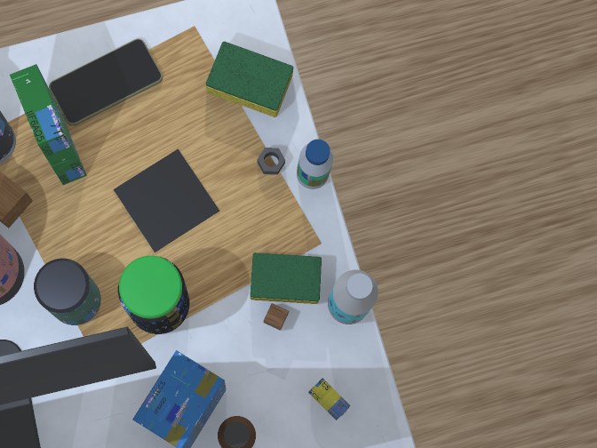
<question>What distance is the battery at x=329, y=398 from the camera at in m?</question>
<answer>1.42 m.</answer>
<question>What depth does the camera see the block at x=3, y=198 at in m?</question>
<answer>About 1.43 m from the camera.</answer>
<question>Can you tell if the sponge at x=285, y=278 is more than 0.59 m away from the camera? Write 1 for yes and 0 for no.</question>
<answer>1</answer>
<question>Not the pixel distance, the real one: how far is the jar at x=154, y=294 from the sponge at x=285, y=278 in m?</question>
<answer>About 0.20 m.</answer>
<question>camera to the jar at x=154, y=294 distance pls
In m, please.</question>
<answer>It's about 1.32 m away.</answer>
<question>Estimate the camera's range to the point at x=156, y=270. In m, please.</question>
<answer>Looks like 1.32 m.</answer>
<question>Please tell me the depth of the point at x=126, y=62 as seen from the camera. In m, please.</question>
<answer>Somewhere near 1.52 m.</answer>
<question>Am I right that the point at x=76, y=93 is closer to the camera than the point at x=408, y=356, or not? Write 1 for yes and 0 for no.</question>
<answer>1</answer>
